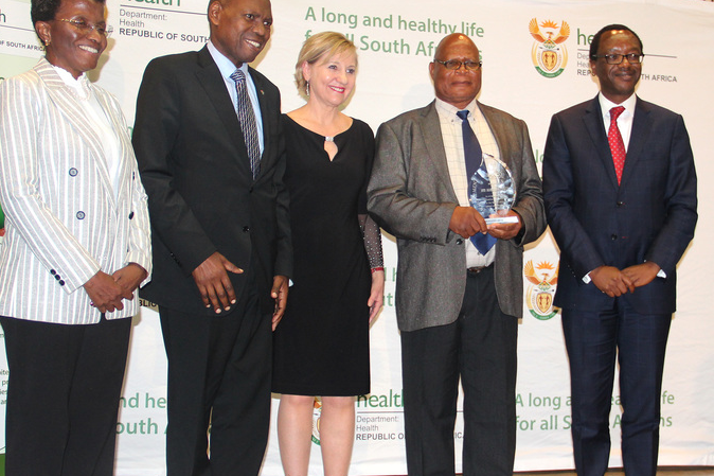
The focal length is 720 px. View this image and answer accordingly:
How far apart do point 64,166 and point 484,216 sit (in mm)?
1536

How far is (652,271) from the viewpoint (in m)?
2.87

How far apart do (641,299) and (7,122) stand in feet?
7.83

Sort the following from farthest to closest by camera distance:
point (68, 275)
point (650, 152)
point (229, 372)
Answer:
point (650, 152)
point (229, 372)
point (68, 275)

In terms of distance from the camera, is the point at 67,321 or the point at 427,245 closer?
the point at 67,321

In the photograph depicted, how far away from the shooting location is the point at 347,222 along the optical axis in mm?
2906

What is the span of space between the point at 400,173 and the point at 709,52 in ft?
8.46

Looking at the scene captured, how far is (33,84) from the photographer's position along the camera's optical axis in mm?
2210

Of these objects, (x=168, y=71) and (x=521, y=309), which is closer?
(x=168, y=71)

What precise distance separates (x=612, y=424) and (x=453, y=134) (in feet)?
7.34

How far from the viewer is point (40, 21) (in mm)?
2334

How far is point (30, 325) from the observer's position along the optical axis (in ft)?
6.97

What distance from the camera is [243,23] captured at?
8.38 ft

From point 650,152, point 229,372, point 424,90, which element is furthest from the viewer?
point 424,90

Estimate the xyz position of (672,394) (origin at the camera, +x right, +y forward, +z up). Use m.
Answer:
(1.87, 4.25, -0.93)

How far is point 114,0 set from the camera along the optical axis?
145 inches

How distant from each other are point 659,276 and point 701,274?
163cm

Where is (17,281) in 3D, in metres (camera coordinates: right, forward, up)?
(-1.00, 2.14, -0.13)

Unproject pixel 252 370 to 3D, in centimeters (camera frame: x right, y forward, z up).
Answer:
(-37, 255, -47)

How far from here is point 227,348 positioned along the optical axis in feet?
8.10

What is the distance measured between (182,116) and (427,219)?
39.0 inches

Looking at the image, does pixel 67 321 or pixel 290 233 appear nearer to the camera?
pixel 67 321

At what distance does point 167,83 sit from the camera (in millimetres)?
2460
